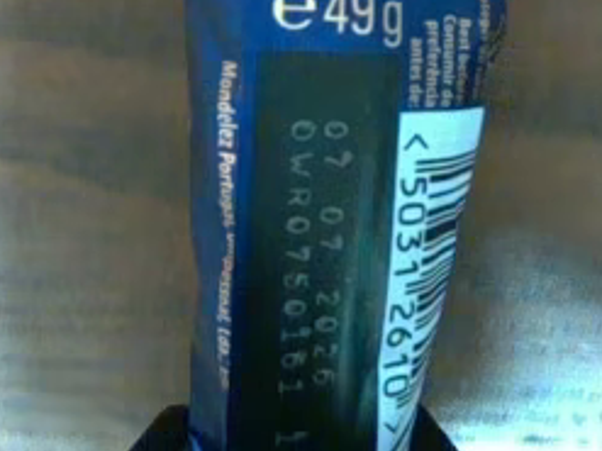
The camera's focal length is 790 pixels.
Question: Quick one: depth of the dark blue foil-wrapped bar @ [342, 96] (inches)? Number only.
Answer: 2.3

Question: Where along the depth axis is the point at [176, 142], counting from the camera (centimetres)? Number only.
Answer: 9.1

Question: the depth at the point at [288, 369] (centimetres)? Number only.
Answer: 6.4

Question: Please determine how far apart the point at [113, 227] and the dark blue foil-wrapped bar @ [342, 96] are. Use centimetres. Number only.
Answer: 4.5

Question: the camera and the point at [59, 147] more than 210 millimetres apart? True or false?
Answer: False.

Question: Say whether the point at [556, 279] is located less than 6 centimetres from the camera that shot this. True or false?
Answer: False.

